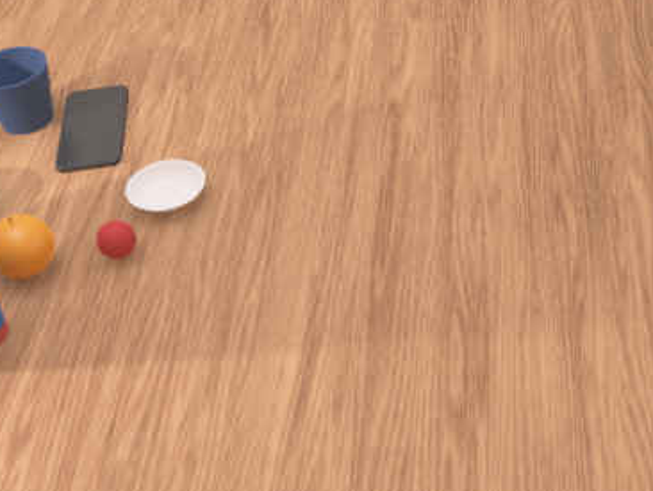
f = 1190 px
Please report the distance between the lens and the cup near <18, 100>. Give it in m. Answer in a sentence.
Relative to the camera, the cup near <18, 100> sits at a depth of 1.38m.

Please report the distance between the lens and the spot at pixel <484, 349>. Give it in m. Answer in a sentence.
Relative to the camera, the spot at pixel <484, 349> sits at a depth of 1.08m.

Please report the distance between the lens and the spot at pixel <4, 263>. Give it in m. Answer in a sentence.
Relative to the camera, the spot at pixel <4, 263> sits at a depth of 1.20m.

